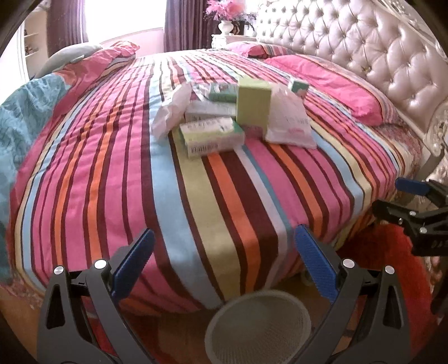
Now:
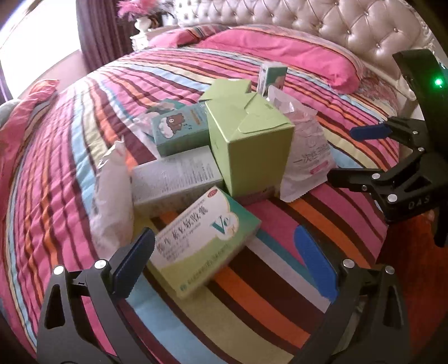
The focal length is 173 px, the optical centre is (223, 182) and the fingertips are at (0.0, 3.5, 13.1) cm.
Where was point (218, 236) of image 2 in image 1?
[220, 130]
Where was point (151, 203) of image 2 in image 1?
[194, 114]
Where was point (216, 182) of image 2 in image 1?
[231, 116]
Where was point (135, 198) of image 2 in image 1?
[187, 110]
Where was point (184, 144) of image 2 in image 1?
[223, 98]
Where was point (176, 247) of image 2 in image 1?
[197, 128]
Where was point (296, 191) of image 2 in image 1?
[276, 138]
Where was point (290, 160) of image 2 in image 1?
[272, 115]
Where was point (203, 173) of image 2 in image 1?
[226, 111]
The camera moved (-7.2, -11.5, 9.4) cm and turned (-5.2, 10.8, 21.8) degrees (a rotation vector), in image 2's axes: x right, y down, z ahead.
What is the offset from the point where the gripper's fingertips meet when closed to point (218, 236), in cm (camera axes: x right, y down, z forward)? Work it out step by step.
Same point in image 1: (220, 130)
Lens distortion: small
With the camera's turn undone = (220, 130) rotated by (5.2, -10.8, -21.8) degrees = (163, 122)
Shift in y = 122 - 236 = -114 px
Pixels from centre = 122 - 182 = -60 px
Depth = (focal length · move down - pixels from centre · move ahead) / shift = (173 · (-11.5) - (-60) · 9.4) / (-114) = (-1989.5 - (-564)) / (-114) = -1425.5 / (-114) = 12.5 cm
Right of the camera ≈ -0.4 cm
Down from the camera ≈ 4.1 cm
Offset = (right, down, depth) - fingertips = (-0.4, 4.1, 12.5) - (0.0, 3.5, 13.1) = (-0.4, 0.6, -0.6) cm
If I closed now, would that point be between the fingertips? yes
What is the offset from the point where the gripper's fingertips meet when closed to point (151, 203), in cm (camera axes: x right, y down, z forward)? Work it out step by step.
Same point in image 1: (194, 114)
Lens distortion: too large to triangulate
Depth ≈ 14.1 cm
Right of the camera ≈ -6.3 cm
Down from the camera ≈ 1.9 cm
Offset = (right, down, depth) - fingertips = (-6.3, 1.9, 14.1) - (0.0, 3.5, 13.1) = (-6.3, -1.6, 1.0) cm
If I closed now, would that point be between the fingertips? no
